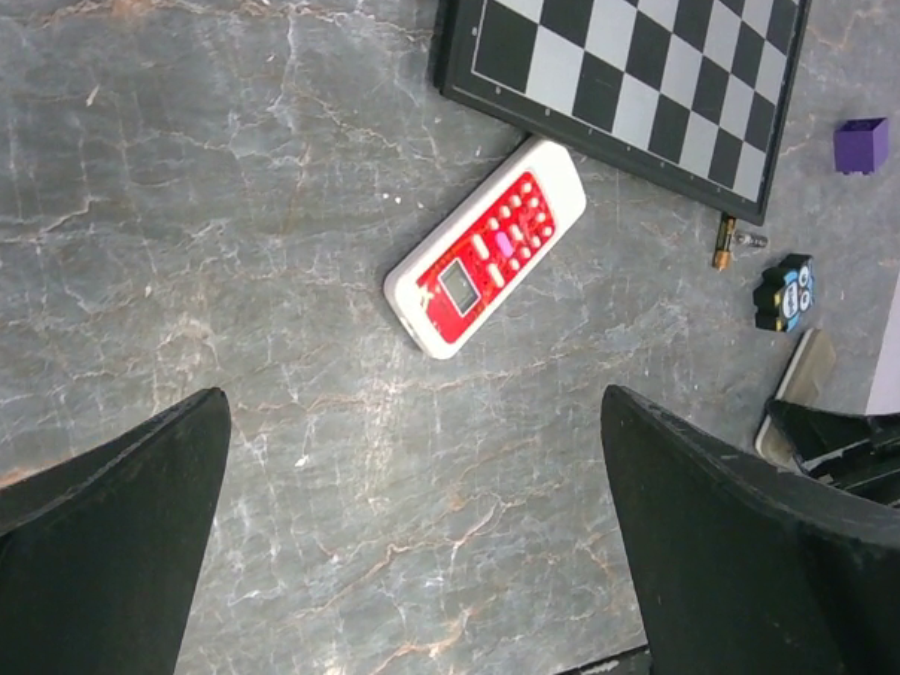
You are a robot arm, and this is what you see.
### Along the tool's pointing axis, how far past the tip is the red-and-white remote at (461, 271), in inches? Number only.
5.5

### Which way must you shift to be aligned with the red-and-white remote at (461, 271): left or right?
right

